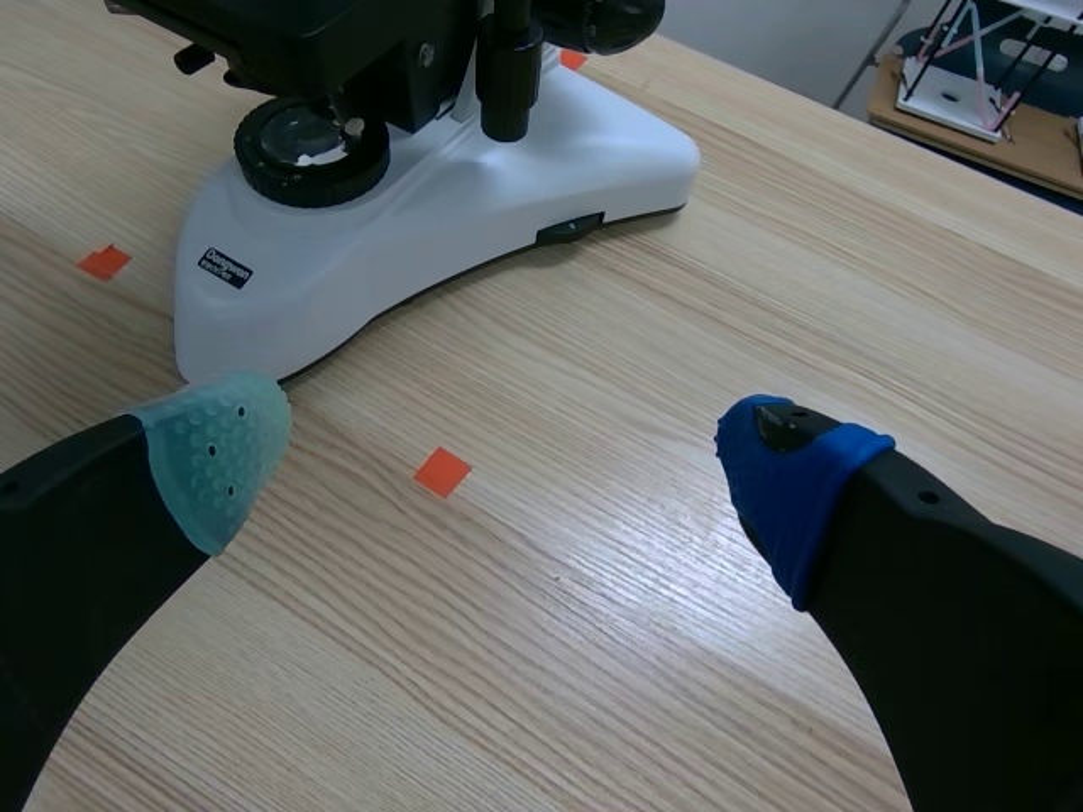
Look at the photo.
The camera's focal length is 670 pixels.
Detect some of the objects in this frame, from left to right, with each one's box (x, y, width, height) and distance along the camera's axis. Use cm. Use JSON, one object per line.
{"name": "orange tape square", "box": [78, 244, 54, 37], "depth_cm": 33.9}
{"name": "white and black microscope", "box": [108, 0, 591, 382], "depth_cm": 30.2}
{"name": "orange tape square", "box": [415, 447, 57, 52], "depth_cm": 30.3}
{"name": "white metal stand", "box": [897, 0, 186, 142], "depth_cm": 99.7}

